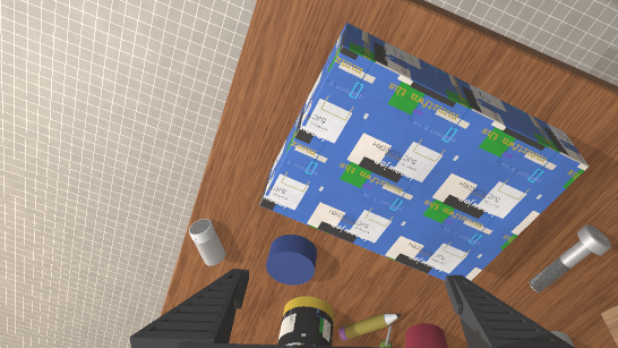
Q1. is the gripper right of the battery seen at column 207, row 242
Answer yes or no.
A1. Yes.

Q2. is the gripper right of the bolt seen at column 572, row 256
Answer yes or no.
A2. No.

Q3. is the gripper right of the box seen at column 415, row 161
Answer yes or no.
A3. No.

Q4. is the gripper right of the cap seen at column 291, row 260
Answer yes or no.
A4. Yes.

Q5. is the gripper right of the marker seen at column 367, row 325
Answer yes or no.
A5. No.

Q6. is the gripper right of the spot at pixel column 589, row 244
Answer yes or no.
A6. No.

